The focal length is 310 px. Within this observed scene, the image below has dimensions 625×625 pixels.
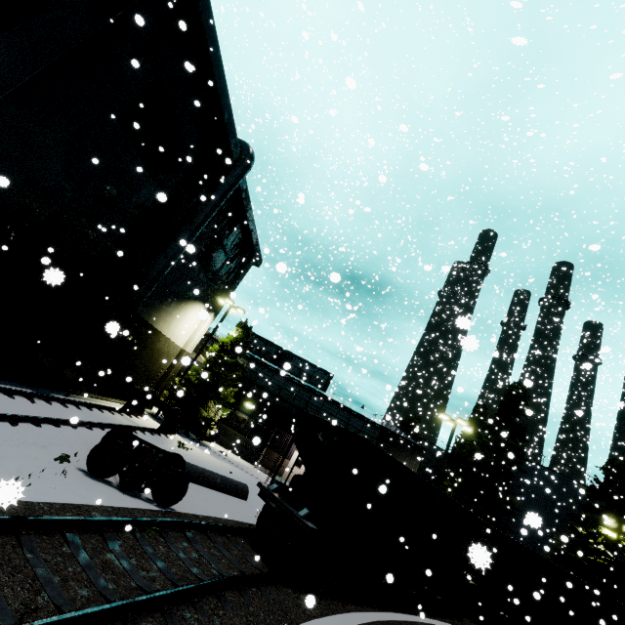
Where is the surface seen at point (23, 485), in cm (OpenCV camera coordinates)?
(-603, 362, 653)

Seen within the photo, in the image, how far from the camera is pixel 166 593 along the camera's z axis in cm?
515

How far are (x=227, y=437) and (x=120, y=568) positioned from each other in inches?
860

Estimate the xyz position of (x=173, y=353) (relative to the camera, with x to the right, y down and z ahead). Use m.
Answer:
(-10.88, 3.17, 24.44)

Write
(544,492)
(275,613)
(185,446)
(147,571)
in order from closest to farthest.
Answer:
(147,571)
(275,613)
(185,446)
(544,492)

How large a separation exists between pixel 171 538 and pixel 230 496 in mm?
7122

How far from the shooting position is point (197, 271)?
2230cm

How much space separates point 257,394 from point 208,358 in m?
5.62

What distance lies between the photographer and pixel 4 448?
750 centimetres

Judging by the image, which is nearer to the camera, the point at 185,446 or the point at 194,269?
the point at 185,446

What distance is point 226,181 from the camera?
57.4 ft

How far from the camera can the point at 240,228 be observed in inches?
984

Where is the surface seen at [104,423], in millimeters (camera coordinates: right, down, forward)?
(-8451, 4514, 12727)

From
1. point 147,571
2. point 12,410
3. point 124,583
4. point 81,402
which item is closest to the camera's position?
point 124,583

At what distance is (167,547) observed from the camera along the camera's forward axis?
702cm

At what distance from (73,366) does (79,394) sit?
217 centimetres

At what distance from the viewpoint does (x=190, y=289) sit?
22531mm

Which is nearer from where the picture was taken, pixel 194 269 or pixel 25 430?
pixel 25 430

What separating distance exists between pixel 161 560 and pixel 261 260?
83.0 ft

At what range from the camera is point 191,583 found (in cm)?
624

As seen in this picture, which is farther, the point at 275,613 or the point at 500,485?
the point at 500,485

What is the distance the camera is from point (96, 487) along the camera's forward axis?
8.09 meters

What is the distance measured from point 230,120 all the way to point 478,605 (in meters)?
28.2
